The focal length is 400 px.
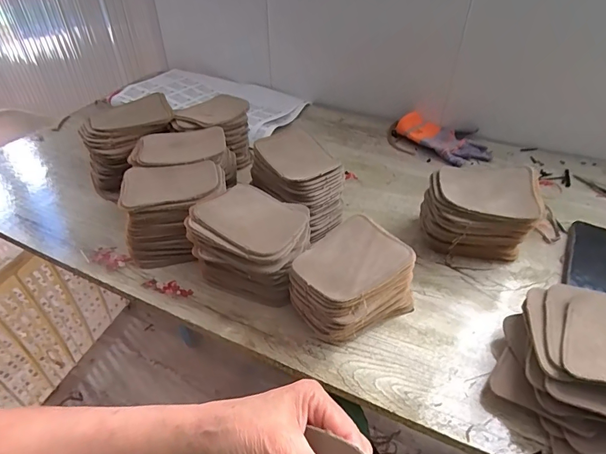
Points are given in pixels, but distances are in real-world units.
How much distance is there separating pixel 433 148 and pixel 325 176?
12.89 inches

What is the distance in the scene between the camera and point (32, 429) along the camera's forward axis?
27.6 centimetres

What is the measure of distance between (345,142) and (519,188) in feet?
1.222

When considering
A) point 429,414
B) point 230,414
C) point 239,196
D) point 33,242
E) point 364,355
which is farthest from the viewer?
point 33,242

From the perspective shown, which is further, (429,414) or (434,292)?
(434,292)

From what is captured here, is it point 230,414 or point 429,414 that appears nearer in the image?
point 230,414

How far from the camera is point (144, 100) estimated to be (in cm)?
69.6

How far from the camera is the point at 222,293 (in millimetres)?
504

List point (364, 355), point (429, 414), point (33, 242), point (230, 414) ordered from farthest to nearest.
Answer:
point (33, 242) → point (364, 355) → point (429, 414) → point (230, 414)

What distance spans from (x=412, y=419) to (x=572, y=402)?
139 mm

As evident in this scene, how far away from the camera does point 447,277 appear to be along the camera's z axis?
0.528 metres

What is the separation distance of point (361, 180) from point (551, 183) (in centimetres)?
32.7

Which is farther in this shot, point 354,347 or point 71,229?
point 71,229

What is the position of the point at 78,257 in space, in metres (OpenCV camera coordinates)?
(-0.315, 0.042, 0.557)

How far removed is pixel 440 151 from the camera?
746 mm

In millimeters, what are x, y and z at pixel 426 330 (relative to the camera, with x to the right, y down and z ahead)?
(144, 121, 463)

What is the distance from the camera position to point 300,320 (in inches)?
18.42

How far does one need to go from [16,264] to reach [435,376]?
75.3cm

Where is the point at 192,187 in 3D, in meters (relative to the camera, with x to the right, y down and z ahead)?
(-0.143, -0.051, 0.513)

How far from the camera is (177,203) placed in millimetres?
497

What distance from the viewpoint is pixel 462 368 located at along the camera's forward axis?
423 mm

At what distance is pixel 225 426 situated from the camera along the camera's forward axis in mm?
250

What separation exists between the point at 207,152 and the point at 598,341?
507mm
